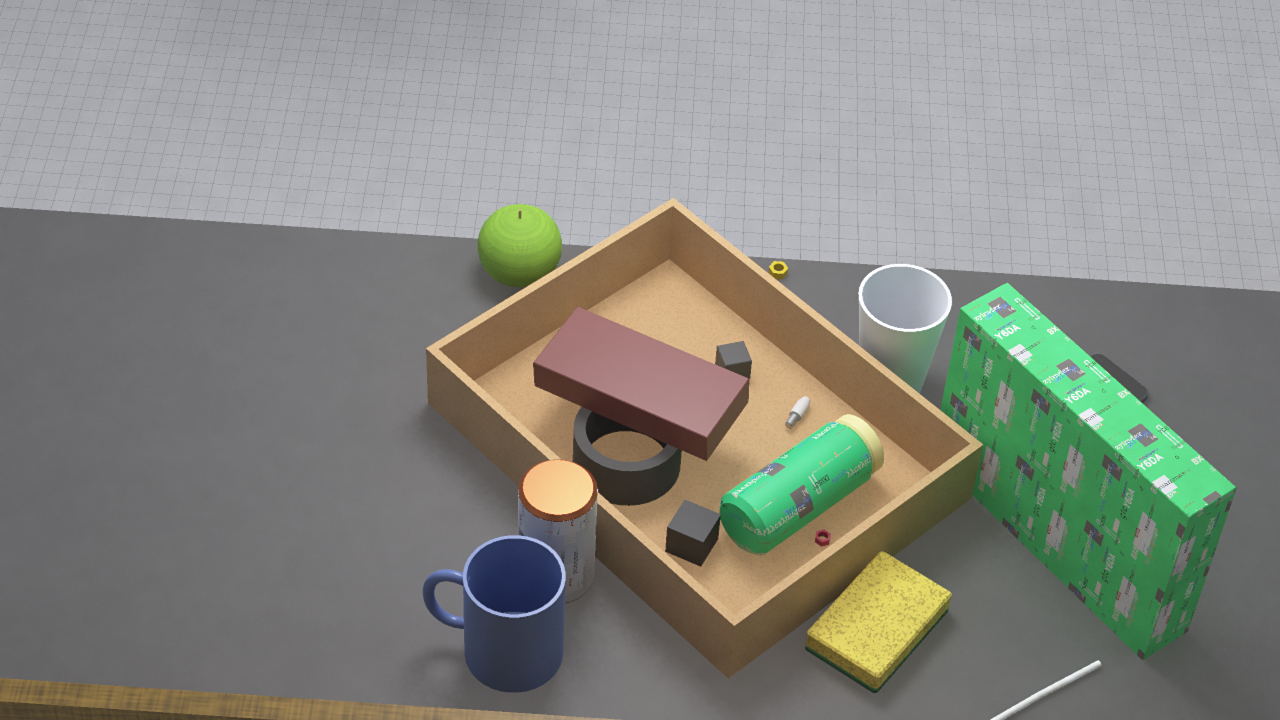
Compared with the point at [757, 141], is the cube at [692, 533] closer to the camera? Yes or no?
yes
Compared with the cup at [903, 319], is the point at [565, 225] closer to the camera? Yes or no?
no
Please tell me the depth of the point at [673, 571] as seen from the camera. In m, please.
2.10
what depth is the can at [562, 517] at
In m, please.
2.07
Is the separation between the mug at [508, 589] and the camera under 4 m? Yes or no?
yes
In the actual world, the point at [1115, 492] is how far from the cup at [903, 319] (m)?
0.33
